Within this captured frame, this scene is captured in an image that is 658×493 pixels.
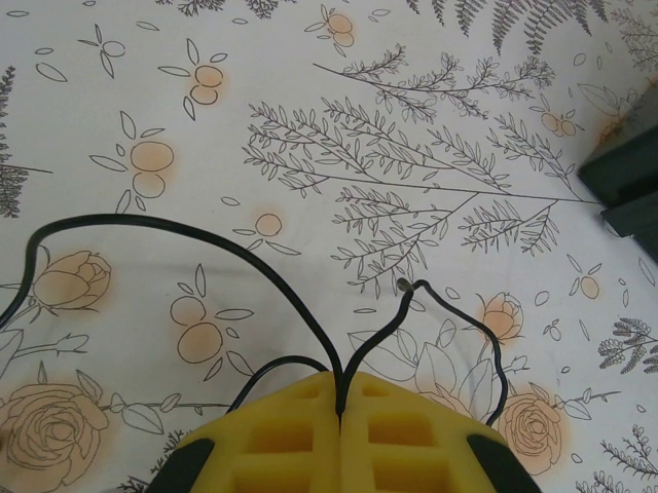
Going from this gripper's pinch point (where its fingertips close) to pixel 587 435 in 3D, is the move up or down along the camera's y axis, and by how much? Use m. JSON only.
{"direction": "down", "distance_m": 0.034}

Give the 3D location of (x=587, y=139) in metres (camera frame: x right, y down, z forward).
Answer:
(0.121, -0.051, 0.188)

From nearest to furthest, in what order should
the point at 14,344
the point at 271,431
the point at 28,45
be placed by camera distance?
the point at 271,431 → the point at 14,344 → the point at 28,45

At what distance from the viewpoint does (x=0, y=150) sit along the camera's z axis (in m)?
0.12

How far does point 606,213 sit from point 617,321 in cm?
4.5

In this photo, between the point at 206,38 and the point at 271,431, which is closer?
the point at 271,431

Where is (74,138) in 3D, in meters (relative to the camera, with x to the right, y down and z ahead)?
(-0.080, -0.034, 0.122)

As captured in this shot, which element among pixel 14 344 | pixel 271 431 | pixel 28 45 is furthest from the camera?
pixel 28 45

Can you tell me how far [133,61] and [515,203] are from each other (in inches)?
6.03

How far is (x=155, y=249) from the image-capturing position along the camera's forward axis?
12.0 cm

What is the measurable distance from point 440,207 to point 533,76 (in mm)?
93

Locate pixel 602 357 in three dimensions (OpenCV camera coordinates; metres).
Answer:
(0.106, 0.043, 0.155)

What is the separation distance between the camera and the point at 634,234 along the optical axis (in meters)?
0.17

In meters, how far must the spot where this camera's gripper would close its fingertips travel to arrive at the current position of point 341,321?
0.04

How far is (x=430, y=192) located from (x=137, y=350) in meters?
0.11

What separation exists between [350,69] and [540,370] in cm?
13.6

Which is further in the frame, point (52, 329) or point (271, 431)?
point (52, 329)

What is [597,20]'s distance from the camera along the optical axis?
217mm

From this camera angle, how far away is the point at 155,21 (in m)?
0.14

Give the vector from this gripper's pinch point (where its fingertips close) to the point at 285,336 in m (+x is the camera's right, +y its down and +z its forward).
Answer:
(-0.016, -0.007, 0.030)

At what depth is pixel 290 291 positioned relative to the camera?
122 millimetres

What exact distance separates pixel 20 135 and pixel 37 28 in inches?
1.54

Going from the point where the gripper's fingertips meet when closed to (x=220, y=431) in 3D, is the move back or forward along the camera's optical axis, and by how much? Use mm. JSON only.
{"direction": "back", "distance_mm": 27}

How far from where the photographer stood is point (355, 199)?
0.471 ft

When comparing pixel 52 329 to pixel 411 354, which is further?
pixel 411 354

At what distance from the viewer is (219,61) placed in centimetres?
14.4

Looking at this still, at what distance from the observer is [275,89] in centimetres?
14.7
